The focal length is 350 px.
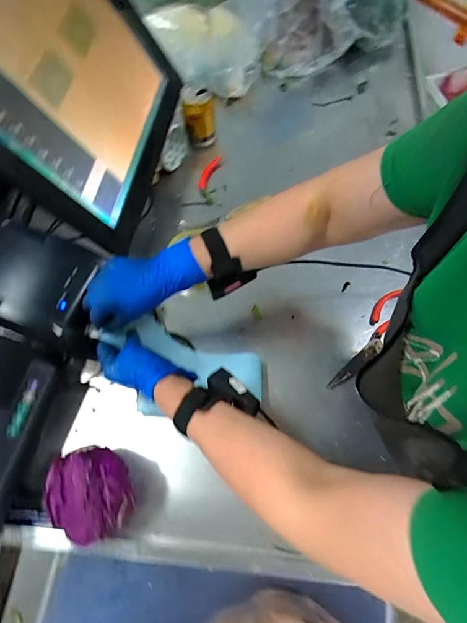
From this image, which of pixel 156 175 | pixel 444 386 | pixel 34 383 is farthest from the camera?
pixel 156 175

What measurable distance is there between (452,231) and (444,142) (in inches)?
2.81

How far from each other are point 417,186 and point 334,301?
323mm

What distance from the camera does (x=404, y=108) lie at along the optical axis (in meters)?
0.79

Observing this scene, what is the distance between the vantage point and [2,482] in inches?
18.20

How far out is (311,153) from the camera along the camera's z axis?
2.546 feet

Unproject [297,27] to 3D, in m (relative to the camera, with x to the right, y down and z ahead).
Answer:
(0.144, -0.636, 0.795)

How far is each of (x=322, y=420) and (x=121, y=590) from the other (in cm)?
48.6

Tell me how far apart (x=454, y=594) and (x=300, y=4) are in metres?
1.01

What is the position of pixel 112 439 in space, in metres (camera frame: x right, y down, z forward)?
(-0.192, 0.203, 0.562)

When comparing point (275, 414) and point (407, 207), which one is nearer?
point (407, 207)

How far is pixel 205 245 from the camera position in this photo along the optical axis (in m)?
0.43

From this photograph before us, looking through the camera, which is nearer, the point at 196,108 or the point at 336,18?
the point at 196,108

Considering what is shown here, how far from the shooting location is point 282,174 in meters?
0.75

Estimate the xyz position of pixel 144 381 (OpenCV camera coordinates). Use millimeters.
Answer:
(-106, 83, 421)

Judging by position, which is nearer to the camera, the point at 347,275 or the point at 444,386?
the point at 444,386

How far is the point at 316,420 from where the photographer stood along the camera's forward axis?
1.789 feet

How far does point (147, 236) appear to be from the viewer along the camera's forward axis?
661 mm

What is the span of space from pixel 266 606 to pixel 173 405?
0.39 m

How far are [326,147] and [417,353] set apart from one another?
624 millimetres

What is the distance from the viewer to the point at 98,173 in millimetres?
525

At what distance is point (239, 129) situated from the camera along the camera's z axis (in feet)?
2.63

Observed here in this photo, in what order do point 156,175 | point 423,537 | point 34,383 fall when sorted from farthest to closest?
point 156,175 > point 34,383 > point 423,537
